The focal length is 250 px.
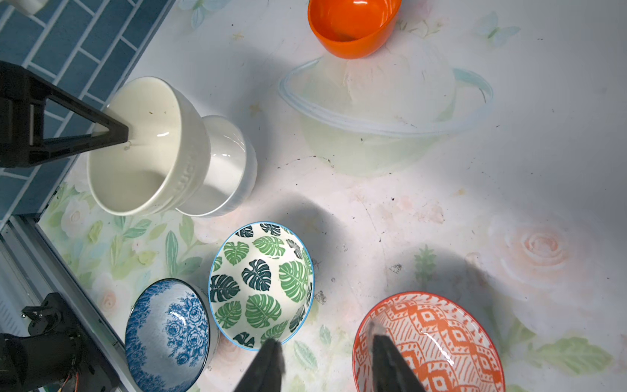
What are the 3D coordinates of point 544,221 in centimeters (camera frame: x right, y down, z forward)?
(23.3, 2.4, 25.0)

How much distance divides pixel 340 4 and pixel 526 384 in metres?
0.450

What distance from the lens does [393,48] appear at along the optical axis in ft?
1.109

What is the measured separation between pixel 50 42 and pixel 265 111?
390 millimetres

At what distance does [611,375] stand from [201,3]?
2.321 feet

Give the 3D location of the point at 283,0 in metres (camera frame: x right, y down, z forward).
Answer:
(-0.048, -0.291, 0.412)

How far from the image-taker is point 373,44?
30.5 cm

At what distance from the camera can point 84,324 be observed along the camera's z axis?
0.386 meters

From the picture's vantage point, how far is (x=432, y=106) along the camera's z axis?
1.006ft

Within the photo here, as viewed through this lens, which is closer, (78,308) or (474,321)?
(474,321)

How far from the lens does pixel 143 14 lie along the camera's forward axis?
0.514 meters

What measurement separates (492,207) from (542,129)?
95 millimetres

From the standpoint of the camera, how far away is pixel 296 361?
291mm

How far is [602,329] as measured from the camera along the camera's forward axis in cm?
22.0

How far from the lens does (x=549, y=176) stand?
0.257m

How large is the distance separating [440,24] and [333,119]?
0.174 m

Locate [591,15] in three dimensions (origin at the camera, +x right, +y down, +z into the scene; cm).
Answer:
(30.7, -18.7, 27.8)

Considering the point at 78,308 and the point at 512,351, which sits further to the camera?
the point at 78,308

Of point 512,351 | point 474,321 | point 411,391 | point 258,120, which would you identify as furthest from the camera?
point 258,120

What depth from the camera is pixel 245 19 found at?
0.428m

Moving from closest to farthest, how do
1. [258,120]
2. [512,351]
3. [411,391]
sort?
[411,391], [512,351], [258,120]

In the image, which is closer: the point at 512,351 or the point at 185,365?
the point at 512,351

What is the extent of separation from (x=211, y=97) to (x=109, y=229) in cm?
26.0
